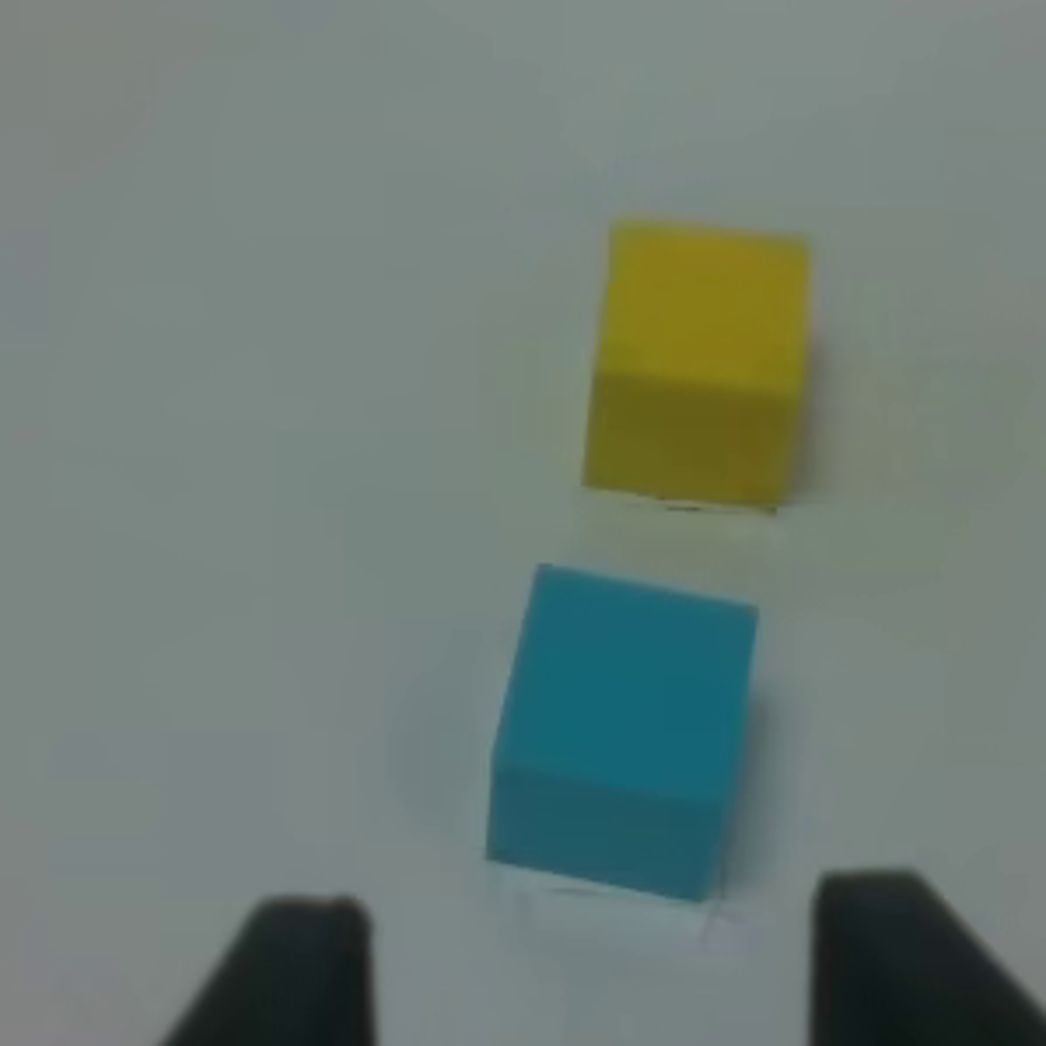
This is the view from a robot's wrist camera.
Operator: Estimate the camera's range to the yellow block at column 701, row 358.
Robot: 41.3 centimeters
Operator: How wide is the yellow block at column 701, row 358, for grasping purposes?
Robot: 4.1 centimeters
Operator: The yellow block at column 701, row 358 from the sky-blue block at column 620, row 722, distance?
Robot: 8.2 centimeters
